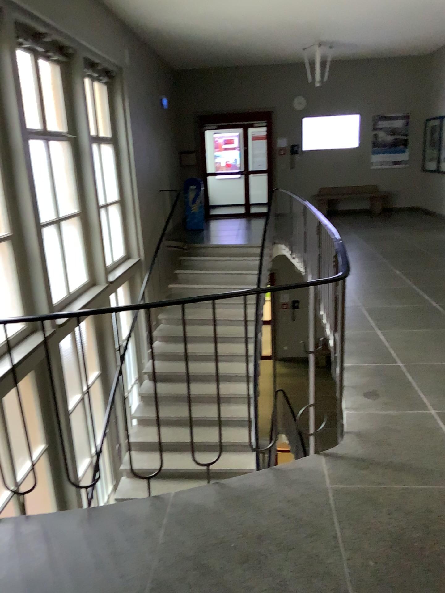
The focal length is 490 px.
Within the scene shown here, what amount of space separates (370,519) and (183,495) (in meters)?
0.82

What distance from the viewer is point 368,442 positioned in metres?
2.58

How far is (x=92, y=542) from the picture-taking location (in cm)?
198

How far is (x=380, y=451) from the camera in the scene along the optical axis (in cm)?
249

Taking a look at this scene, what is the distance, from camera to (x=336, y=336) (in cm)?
342

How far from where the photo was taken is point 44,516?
213 centimetres

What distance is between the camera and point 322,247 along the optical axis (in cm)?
426

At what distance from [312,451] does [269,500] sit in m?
0.43

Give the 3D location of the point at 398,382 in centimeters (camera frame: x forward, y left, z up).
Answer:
(325, -117, -61)

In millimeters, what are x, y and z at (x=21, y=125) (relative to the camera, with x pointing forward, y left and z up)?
(4125, 1687, 1387)

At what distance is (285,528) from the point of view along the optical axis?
2.01m

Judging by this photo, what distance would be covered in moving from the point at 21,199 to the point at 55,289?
93 centimetres

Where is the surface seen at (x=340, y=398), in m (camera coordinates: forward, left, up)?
(3.06, -0.74, -0.68)

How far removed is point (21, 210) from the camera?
4262 mm

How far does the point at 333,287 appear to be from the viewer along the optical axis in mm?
3453

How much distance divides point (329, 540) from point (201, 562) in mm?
511
